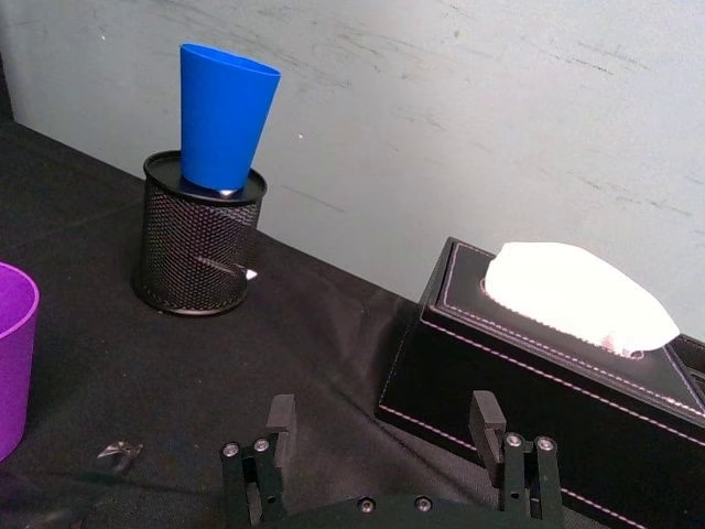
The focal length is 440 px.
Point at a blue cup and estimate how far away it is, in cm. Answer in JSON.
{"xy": [228, 88], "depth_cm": 25.3}
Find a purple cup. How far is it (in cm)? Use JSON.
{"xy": [18, 289], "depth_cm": 19.1}
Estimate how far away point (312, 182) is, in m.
0.711
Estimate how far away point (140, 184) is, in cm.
47.2
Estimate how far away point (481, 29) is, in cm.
54.8
